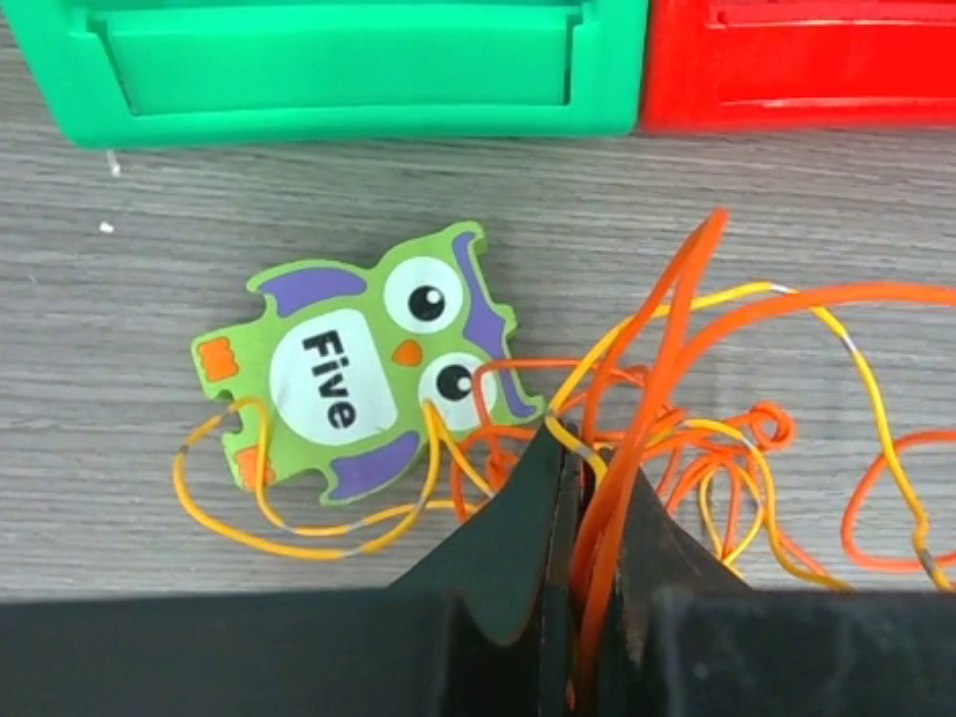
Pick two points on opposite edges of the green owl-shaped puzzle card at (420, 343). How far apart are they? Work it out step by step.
Physical size ≈ 5.8 cm
Endpoints: (265, 402), (511, 309)
Size in pixels = sqrt((511 - 265)^2 + (402 - 309)^2) = 263 px
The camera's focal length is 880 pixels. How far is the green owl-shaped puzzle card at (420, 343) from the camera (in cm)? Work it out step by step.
Depth = focal length * physical size / size in pixels = 880 * 5.8 / 263 = 19.4 cm
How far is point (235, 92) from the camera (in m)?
0.179
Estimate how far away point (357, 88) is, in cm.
18.2
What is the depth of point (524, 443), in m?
0.202
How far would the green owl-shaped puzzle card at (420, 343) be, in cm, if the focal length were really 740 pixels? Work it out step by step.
Depth = focal length * physical size / size in pixels = 740 * 5.8 / 263 = 16.3 cm
